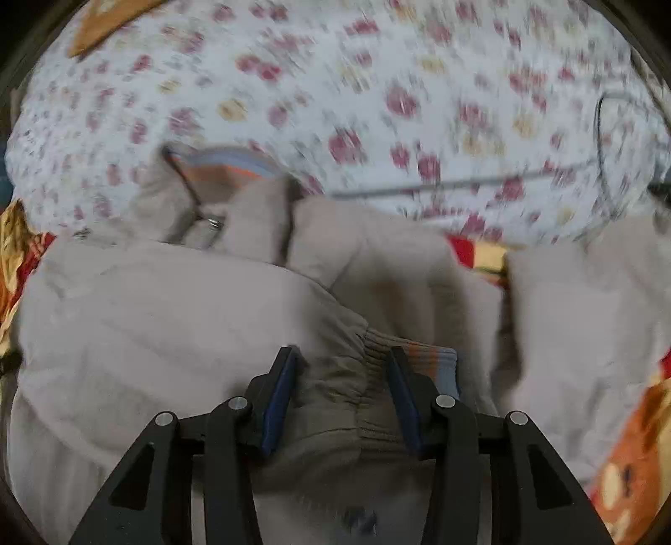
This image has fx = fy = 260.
Q: How far from the camera would you say point (245, 433) is? Use mm. A rough figure will do. Say it as you would aloud.
A: sixty-four millimetres
Q: what is distance between point (438, 299) and point (128, 384)
Use mm. A rough figure will do. Say it as you would aloud.
A: one hundred eighty-three millimetres
Q: I'm trying to tell which is farther from the camera, point (211, 191) or point (222, 333).
A: point (211, 191)
Q: Which is at less depth: point (308, 209) or point (128, 384)?
A: point (128, 384)
Q: Quick one: depth of point (375, 416)? Use mm. A rough figure will do. Say it as you would aloud.
A: one hundred one millimetres
Q: Range to point (438, 299)? Use mm. A rough figure will do. Say it as you would aloud.
A: one hundred thirty-four millimetres
